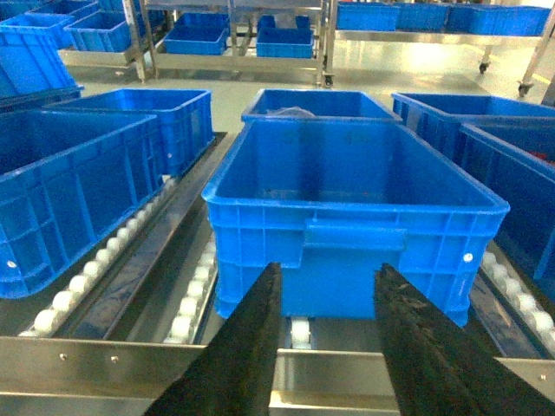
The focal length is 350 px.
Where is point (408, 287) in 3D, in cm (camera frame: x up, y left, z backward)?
(-1.8, -3.1, -8.5)

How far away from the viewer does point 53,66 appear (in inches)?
42.60

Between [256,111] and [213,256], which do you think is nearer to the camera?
[213,256]

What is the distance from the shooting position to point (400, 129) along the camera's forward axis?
2.333 feet

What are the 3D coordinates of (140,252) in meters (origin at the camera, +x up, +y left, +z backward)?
(-0.059, 0.224, -0.547)

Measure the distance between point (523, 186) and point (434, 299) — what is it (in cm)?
29.2

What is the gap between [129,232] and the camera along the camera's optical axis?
65.7 cm

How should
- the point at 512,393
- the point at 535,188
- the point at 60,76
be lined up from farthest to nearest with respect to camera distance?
1. the point at 60,76
2. the point at 535,188
3. the point at 512,393

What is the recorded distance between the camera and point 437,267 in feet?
1.262

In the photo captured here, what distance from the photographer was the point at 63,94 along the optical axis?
1093 mm

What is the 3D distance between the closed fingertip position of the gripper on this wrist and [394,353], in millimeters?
30

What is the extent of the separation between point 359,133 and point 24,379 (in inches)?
26.77

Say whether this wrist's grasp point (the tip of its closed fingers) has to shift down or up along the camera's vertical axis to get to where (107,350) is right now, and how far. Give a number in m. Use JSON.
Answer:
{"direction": "down", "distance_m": 0.128}

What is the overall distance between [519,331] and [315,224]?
11.34 inches

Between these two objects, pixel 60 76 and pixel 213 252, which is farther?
pixel 60 76

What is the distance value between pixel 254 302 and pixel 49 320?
1.588ft

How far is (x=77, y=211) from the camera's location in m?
0.515

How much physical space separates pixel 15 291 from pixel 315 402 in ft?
1.331

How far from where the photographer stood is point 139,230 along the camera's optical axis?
68.0cm

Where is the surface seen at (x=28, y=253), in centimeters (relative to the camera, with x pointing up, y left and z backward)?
(-4.9, 32.7, -44.4)

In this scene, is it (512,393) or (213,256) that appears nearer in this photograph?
(512,393)

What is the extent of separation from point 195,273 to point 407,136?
46.3cm

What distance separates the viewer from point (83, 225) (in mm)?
534

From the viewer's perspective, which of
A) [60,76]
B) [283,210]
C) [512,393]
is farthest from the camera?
[60,76]

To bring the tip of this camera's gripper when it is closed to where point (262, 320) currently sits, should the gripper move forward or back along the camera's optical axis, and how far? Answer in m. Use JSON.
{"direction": "back", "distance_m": 0.025}

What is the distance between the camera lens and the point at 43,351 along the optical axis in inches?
15.30

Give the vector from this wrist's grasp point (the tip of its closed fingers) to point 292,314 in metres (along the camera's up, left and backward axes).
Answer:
(-0.099, -0.002, -0.326)
